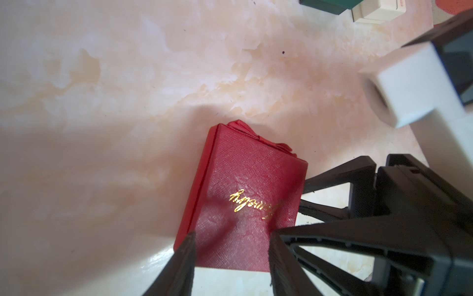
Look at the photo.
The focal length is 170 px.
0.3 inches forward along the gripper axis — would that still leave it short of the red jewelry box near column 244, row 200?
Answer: Yes
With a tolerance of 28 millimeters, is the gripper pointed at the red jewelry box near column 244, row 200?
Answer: Yes
